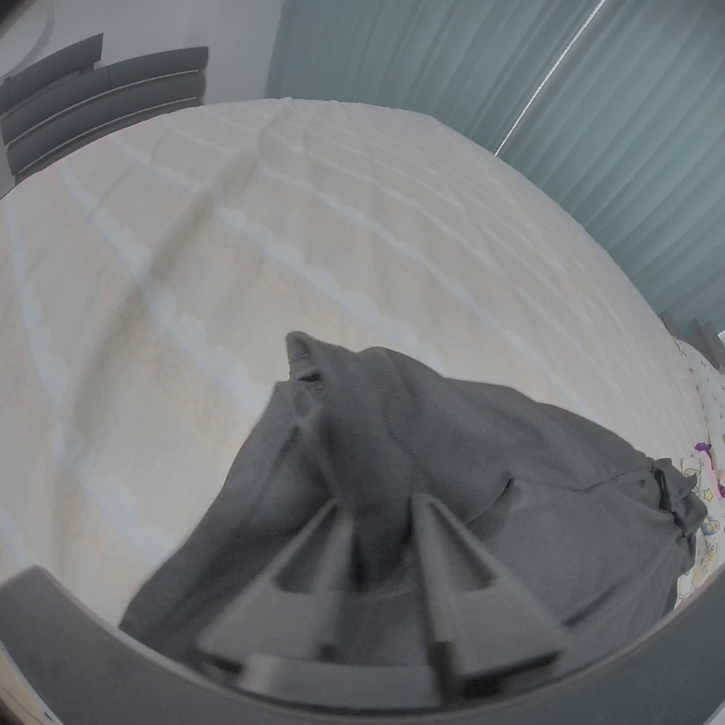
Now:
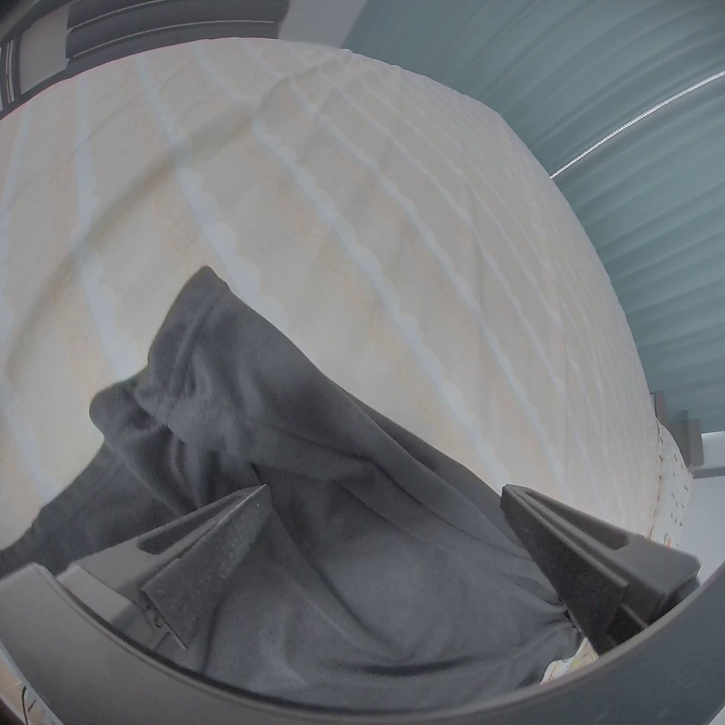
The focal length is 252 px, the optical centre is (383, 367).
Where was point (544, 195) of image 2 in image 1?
[499, 172]
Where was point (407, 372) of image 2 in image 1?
[479, 329]
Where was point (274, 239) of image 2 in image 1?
[332, 247]
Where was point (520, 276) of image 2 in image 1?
[517, 240]
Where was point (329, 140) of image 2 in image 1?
[328, 168]
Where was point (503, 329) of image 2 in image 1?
[526, 283]
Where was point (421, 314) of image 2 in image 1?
[466, 283]
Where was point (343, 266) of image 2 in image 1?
[395, 258]
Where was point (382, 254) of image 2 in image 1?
[417, 244]
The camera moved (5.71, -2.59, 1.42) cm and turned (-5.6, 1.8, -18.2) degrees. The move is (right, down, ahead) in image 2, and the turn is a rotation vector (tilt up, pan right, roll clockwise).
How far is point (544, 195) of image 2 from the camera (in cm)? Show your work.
Match in image 1: (499, 172)
Lens distortion: too large to triangulate
Depth ≈ 49.5 cm
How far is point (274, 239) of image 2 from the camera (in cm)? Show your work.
Match in image 1: (332, 247)
Lens distortion: too large to triangulate
Depth ≈ 13.7 cm
